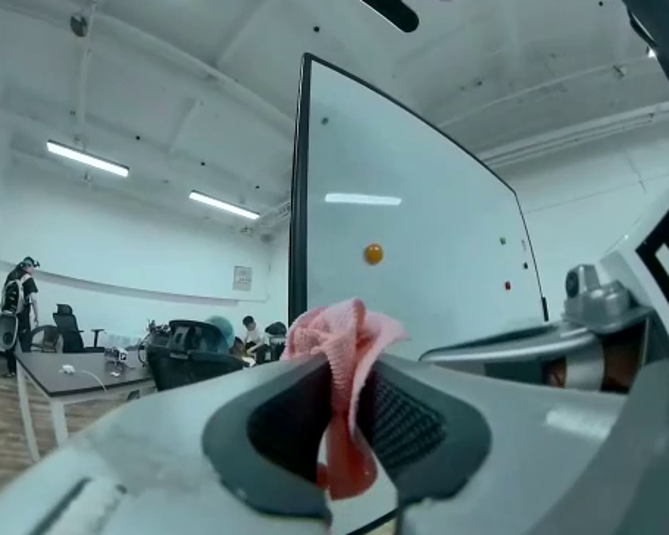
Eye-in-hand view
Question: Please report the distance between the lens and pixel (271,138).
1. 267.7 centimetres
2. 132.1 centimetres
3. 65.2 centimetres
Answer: 1. 267.7 centimetres

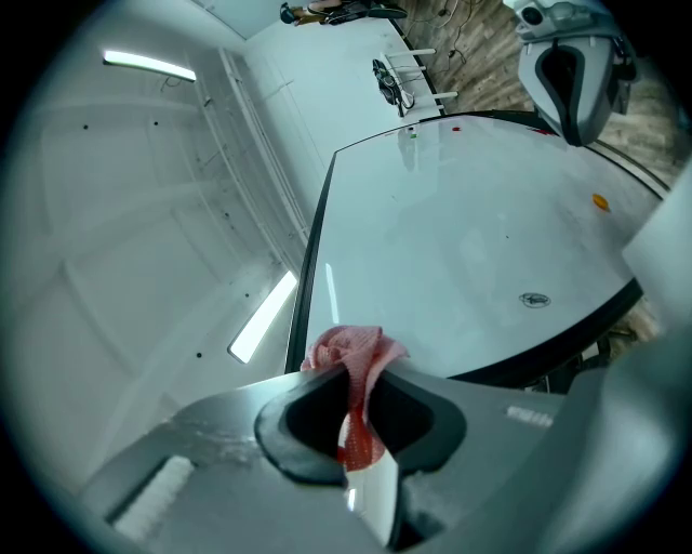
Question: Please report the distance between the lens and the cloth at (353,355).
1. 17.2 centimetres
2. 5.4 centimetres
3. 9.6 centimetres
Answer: 3. 9.6 centimetres

